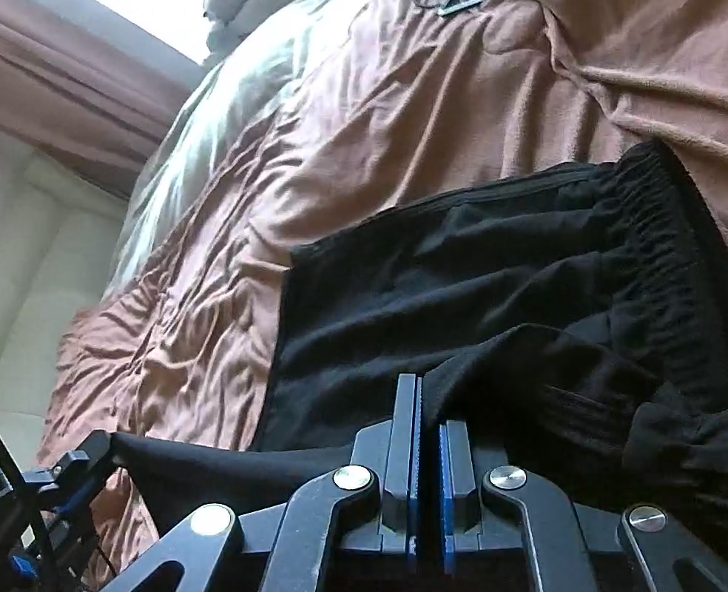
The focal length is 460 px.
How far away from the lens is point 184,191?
93.1 cm

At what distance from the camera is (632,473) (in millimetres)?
122

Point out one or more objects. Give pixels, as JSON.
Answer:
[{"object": "pants", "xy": [507, 278]}]

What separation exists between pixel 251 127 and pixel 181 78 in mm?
855

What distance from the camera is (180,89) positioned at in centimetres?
140.0

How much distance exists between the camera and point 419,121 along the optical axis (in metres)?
0.344

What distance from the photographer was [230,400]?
49.5cm

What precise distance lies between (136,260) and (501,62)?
101.1cm

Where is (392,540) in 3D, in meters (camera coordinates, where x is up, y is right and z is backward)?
(-0.041, 0.004, -0.072)

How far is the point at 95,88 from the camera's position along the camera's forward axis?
1.304m

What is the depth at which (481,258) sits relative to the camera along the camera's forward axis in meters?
0.229

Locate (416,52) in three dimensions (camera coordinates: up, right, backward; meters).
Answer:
(0.212, 0.040, -0.369)

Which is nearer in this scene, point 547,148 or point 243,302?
point 547,148

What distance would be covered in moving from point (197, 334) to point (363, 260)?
42.2cm

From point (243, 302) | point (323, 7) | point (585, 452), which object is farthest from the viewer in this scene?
point (323, 7)

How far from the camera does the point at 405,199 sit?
0.331m

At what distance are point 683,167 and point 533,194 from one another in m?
0.079
